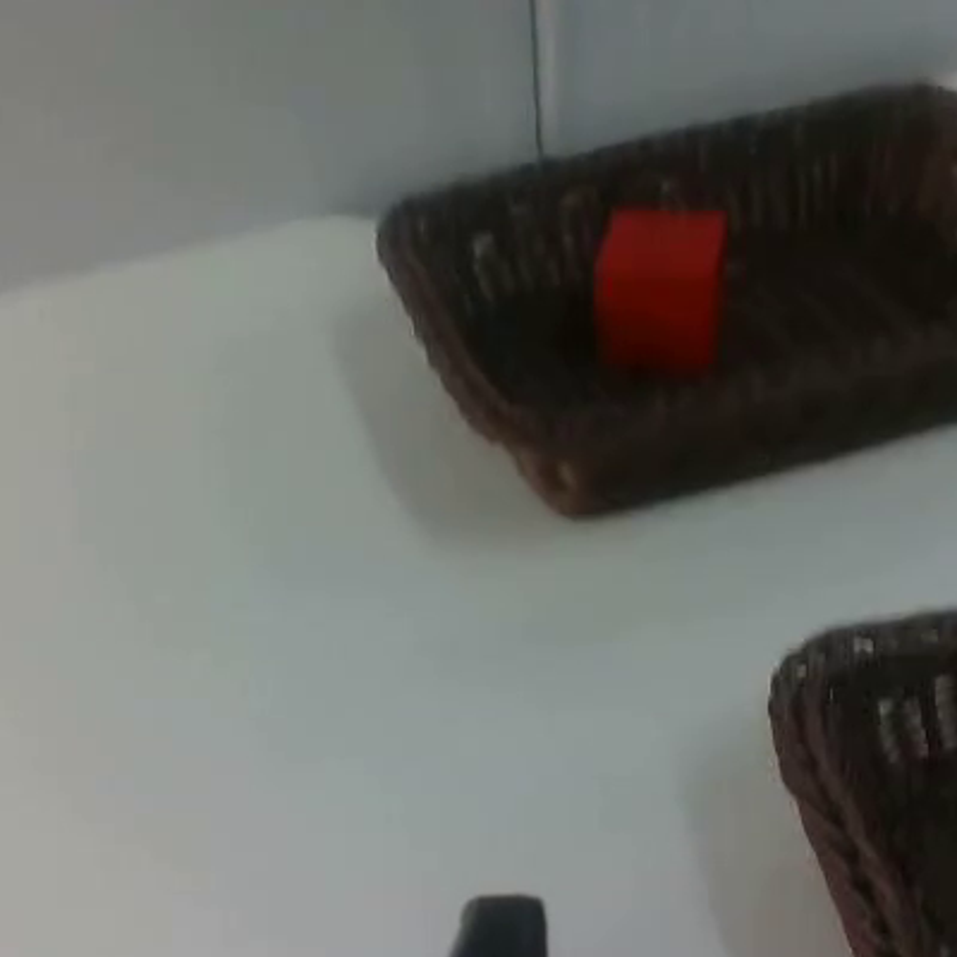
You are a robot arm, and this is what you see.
width of the red cube in scene ... 5 centimeters.
